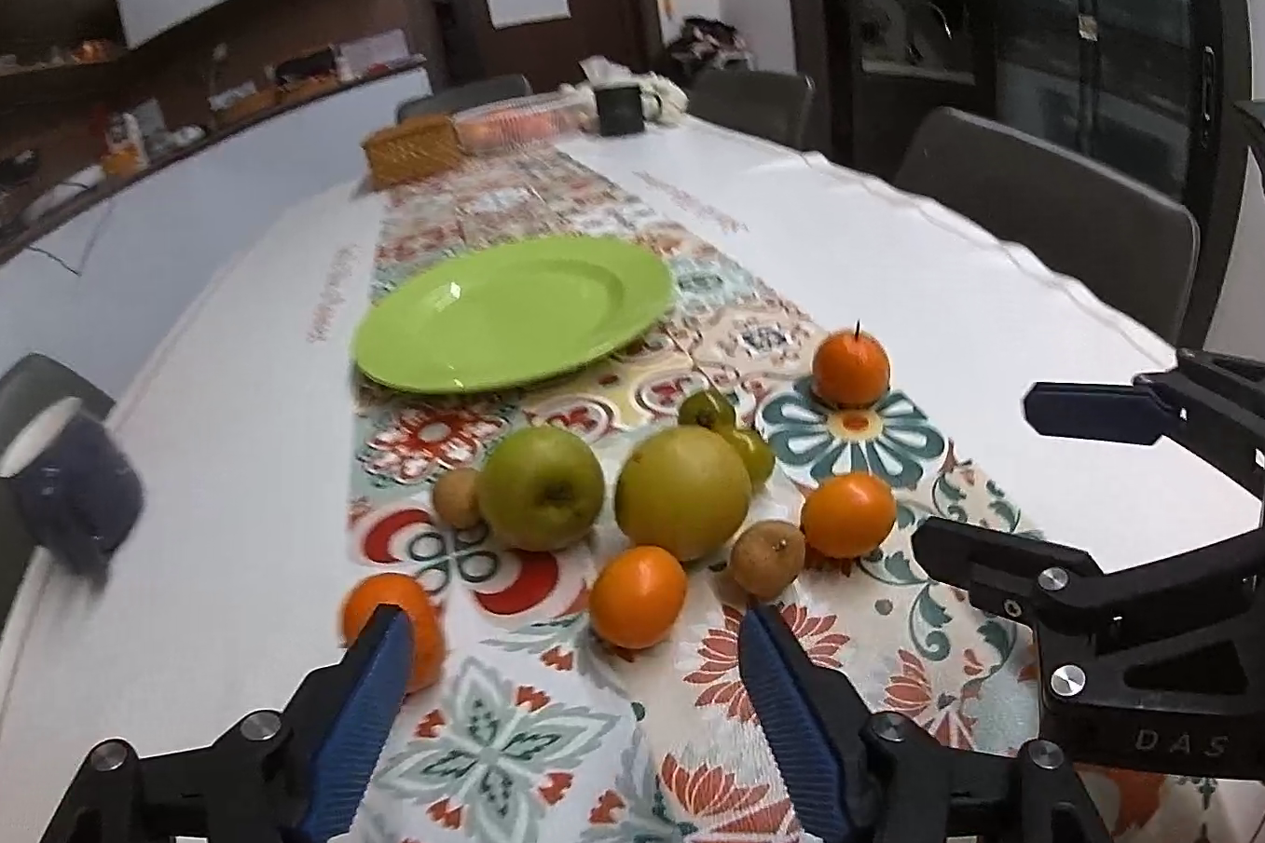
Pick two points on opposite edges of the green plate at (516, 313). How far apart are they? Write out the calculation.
Physical size ≈ 21.3 cm
Opposite edges: (354, 356), (669, 272)
Size in pixels = √((669 - 354)² + (356 - 272)²) = 326 px
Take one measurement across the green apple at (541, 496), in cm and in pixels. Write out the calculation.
Physical size ≈ 4.7 cm
Opposite edges: (541, 426), (541, 550)
Size in pixels = 550 - 426 = 124 px
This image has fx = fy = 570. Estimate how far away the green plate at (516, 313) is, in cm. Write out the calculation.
Depth = focal length · physical size / size in pixels = 570 · 21.3 / 326 = 37.2 cm
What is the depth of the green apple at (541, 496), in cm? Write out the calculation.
Depth = focal length · physical size / size in pixels = 570 · 4.7 / 124 = 21.6 cm
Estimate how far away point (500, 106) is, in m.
1.034
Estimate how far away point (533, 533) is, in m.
0.210
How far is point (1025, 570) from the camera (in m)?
0.096
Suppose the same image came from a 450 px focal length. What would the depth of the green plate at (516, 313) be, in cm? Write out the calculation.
Depth = focal length · physical size / size in pixels = 450 · 21.3 / 326 = 29.4 cm
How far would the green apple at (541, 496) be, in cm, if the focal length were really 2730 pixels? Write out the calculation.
Depth = focal length · physical size / size in pixels = 2730 · 4.7 / 124 = 103.5 cm
